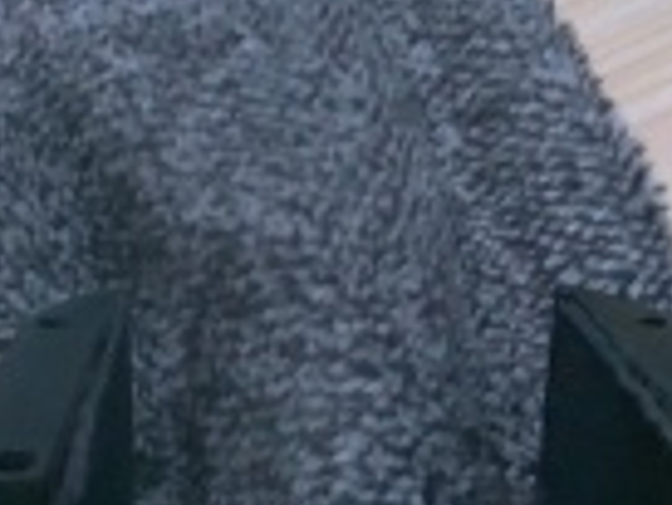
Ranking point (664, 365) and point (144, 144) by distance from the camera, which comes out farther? point (144, 144)
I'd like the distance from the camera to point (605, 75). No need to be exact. 19 cm
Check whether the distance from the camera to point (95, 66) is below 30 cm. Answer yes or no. yes
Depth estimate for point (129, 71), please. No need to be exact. 11 cm
